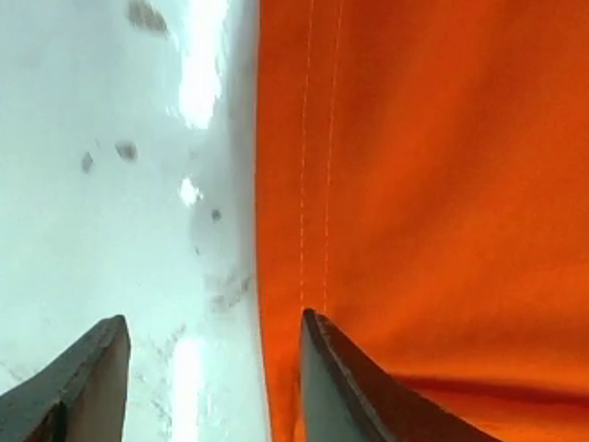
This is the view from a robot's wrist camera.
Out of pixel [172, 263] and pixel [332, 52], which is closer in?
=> pixel [332, 52]
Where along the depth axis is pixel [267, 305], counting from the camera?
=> 18.8 centimeters
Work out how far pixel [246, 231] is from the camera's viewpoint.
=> 18.0 centimeters
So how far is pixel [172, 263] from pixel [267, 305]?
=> 2.8 centimeters
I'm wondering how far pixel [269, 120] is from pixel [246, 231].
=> 3.1 centimeters
